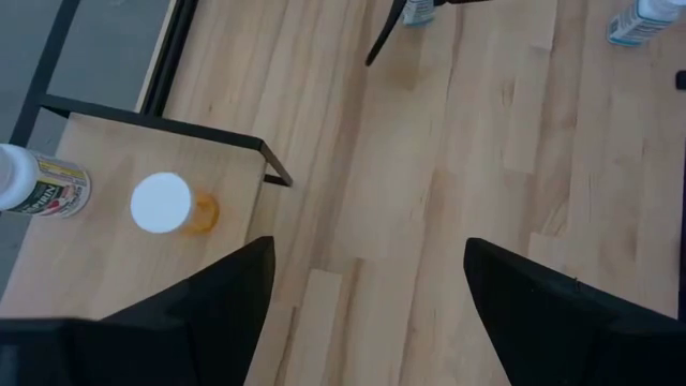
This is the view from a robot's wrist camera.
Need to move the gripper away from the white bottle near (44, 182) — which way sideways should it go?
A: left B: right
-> B
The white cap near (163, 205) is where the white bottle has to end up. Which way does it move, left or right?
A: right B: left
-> A
